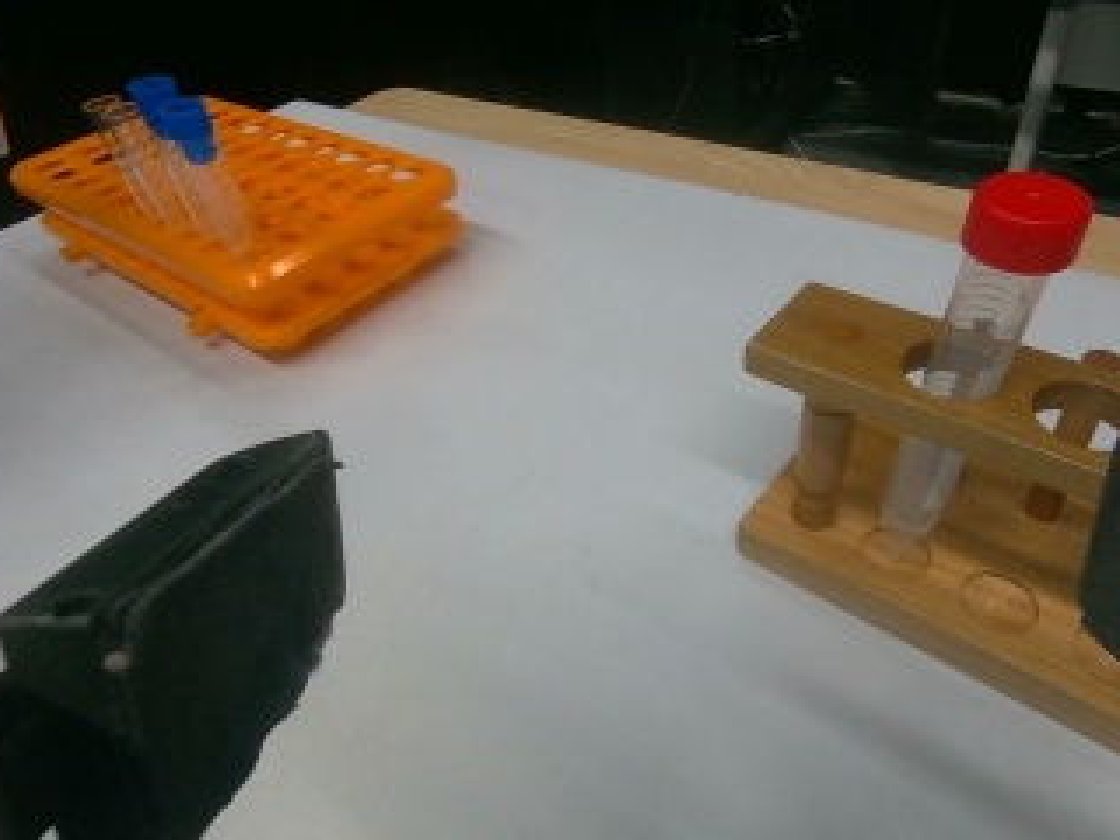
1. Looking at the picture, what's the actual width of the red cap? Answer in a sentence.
I'd put it at 2.0 cm.
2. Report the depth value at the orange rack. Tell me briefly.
Depth: 34.2 cm.
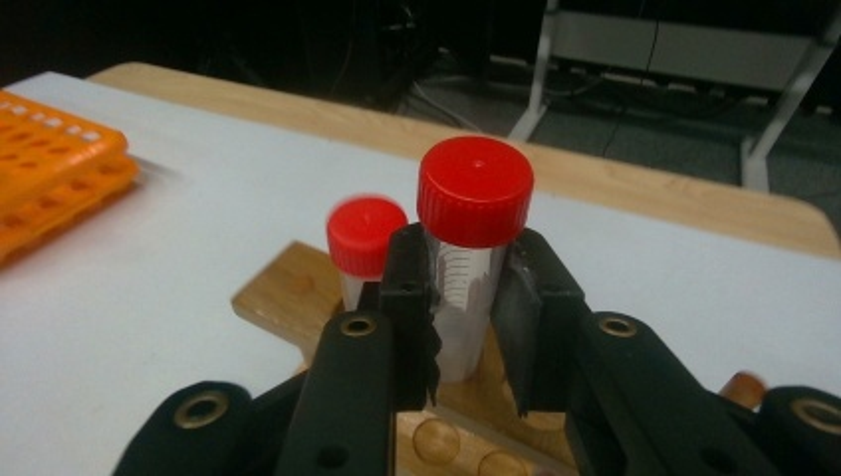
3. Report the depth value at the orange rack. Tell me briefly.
Depth: 28.6 cm.
